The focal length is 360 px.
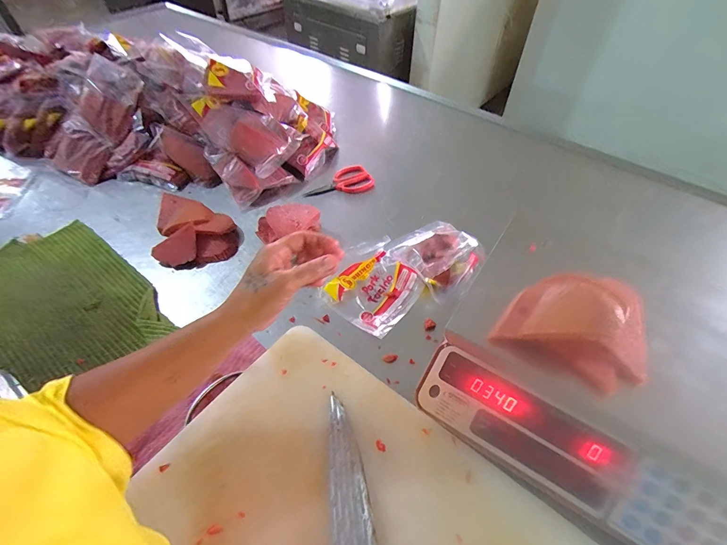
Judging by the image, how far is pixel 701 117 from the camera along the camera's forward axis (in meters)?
1.86

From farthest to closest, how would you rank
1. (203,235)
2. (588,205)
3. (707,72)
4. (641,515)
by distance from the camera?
1. (707,72)
2. (588,205)
3. (203,235)
4. (641,515)

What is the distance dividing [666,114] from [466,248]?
221.4 cm

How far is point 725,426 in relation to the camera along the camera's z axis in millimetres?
325

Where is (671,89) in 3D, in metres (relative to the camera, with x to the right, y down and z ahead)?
(1.631, -0.970, 1.885)

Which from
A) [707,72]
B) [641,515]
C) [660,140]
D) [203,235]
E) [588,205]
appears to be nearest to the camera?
[641,515]

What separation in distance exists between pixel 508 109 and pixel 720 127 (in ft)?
3.46

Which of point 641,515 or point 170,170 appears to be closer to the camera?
point 641,515

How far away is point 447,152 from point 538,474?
587mm

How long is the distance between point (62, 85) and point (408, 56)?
1.53 metres

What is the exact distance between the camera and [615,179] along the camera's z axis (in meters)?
0.78

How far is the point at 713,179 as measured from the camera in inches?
75.38

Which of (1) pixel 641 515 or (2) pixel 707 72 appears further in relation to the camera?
(2) pixel 707 72

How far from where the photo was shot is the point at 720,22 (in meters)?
1.68

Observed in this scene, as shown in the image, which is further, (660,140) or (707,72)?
(660,140)

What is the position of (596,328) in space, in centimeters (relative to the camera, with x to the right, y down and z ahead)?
(22.9, 5.5, 35.0)

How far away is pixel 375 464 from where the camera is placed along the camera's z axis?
15.31 inches

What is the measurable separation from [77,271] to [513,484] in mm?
693

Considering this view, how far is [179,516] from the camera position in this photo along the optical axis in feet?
1.18

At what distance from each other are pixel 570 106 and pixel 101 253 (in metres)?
2.44

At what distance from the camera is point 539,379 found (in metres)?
0.38

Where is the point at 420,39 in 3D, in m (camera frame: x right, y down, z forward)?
(0.274, -1.119, 1.704)

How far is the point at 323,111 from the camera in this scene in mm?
906
